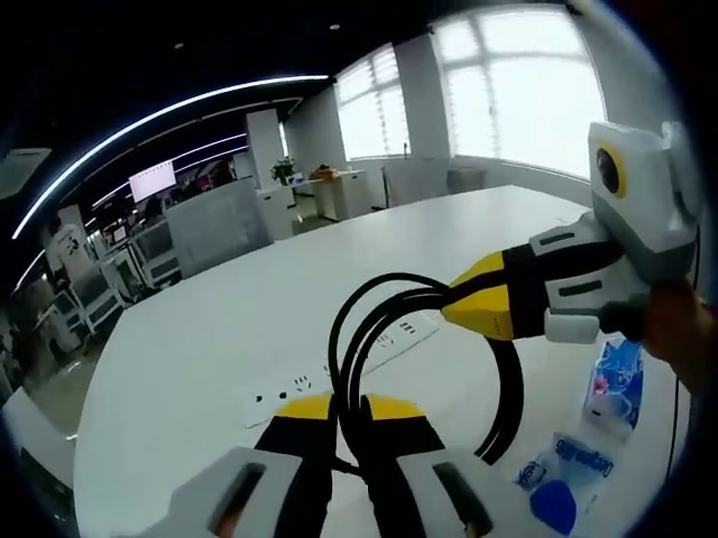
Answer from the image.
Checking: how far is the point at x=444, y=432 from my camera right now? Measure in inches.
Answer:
7.8
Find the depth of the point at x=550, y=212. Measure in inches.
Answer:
30.2
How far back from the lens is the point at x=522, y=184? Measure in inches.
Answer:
63.3
